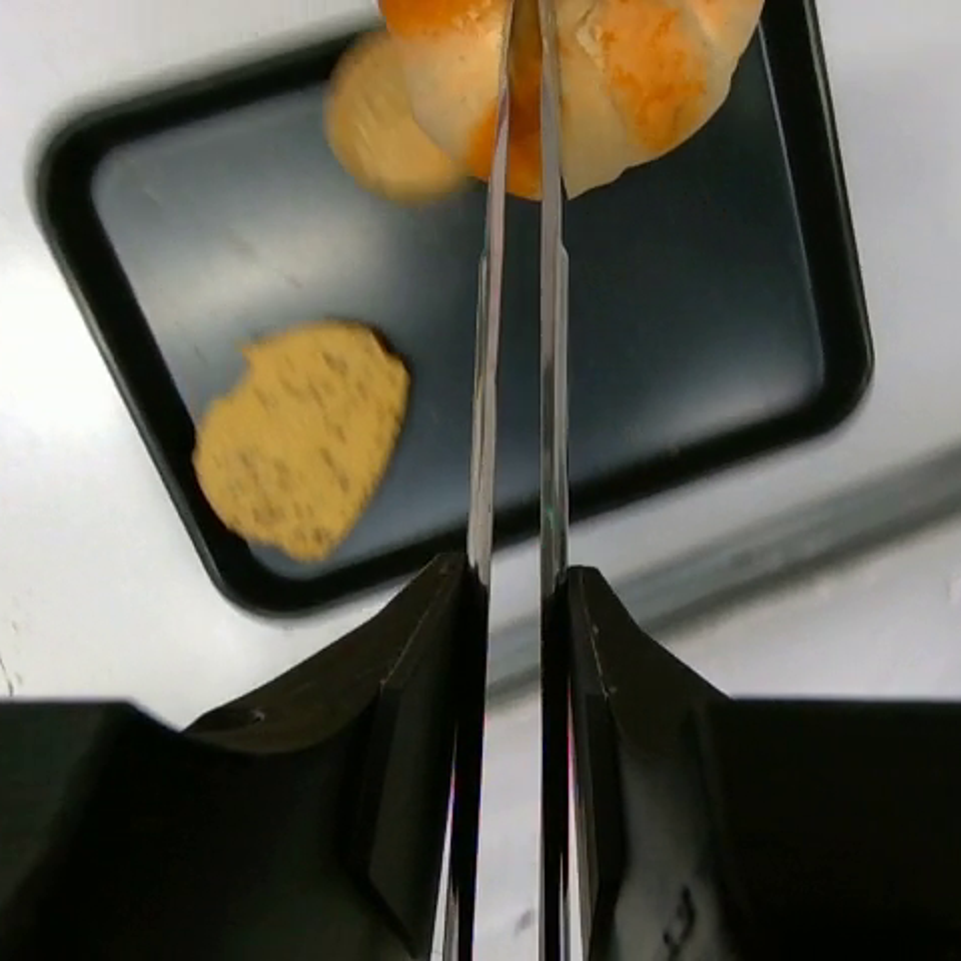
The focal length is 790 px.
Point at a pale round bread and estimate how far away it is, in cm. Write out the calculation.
Location: (295, 445)
Edges: (244, 535), (361, 325)
Size in pixels = √((361 - 244)² + (535 - 325)²) = 240 px
Physical size ≈ 11.1 cm
Distance from the camera = focal length · physical size / size in pixels = 790 · 11.1 / 240 = 36.5 cm
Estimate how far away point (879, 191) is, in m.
0.392
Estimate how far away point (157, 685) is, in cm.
40.1
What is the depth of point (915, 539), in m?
0.446
